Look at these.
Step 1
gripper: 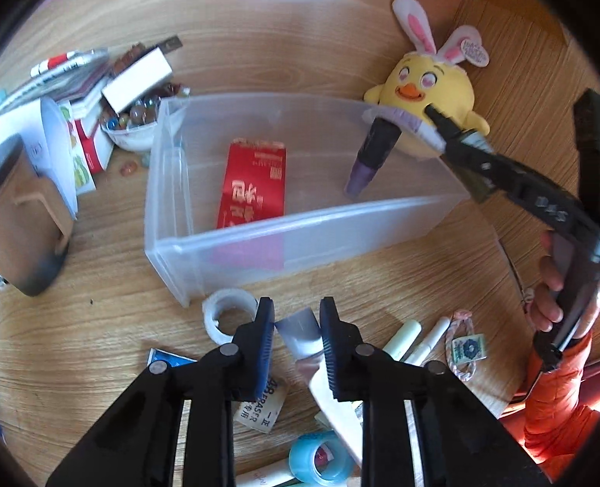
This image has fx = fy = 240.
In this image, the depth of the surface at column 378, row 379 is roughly 6.2 centimetres.
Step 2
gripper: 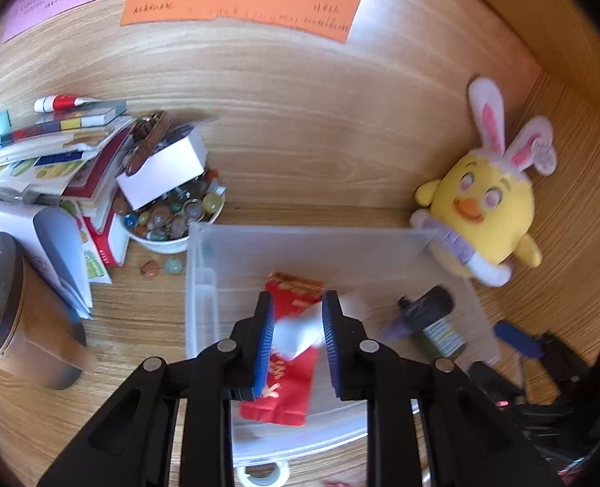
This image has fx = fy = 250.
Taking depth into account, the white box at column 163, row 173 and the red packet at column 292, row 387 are 20.3 centimetres apart.
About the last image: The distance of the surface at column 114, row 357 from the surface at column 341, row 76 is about 34.2 centimetres.
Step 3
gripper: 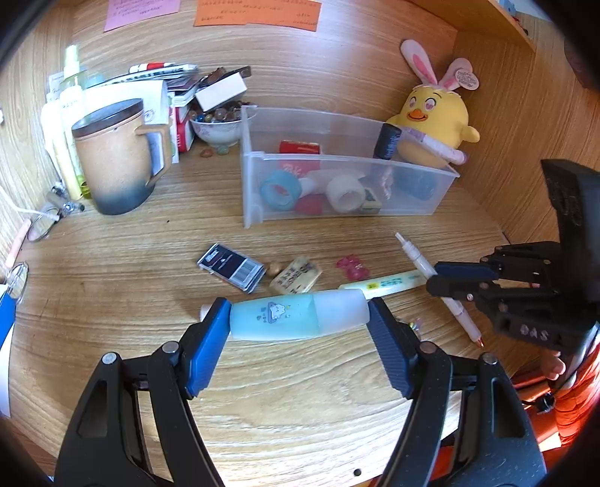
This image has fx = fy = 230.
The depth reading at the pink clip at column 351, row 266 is 20.4 centimetres.
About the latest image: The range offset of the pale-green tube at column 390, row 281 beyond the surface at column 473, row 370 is 12.3 centimetres.
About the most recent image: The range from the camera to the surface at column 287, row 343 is 14.9 centimetres.
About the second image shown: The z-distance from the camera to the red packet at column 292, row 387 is 18.0 centimetres.
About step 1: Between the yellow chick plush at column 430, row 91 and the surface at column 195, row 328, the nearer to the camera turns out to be the surface at column 195, row 328.
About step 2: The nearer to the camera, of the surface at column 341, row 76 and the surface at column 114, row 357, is the surface at column 114, row 357.
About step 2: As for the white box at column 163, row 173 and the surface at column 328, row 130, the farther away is the surface at column 328, row 130.
